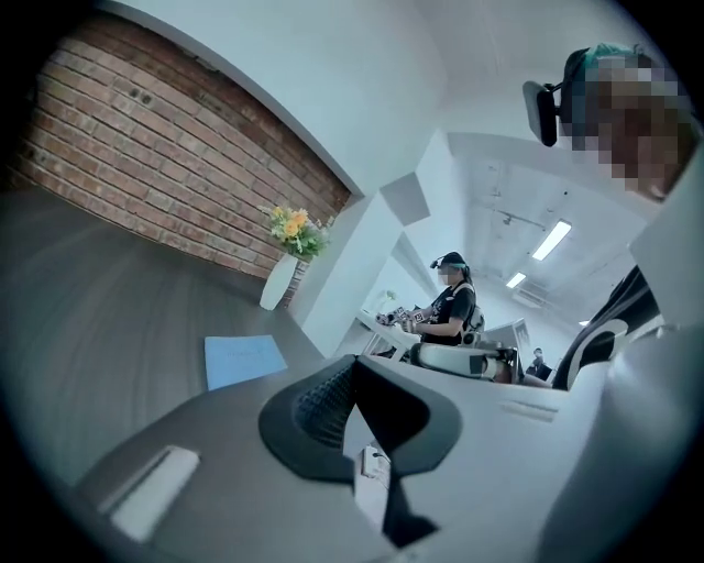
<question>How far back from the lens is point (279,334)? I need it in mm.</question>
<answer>~441 mm.</answer>
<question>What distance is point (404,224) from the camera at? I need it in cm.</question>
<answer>~107.8 cm.</answer>
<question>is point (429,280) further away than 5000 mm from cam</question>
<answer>No.</answer>
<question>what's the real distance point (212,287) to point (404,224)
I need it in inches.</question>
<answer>~43.3 in.</answer>
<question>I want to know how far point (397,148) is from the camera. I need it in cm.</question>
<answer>~77.5 cm.</answer>
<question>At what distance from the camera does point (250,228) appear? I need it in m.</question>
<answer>~0.632 m.</answer>
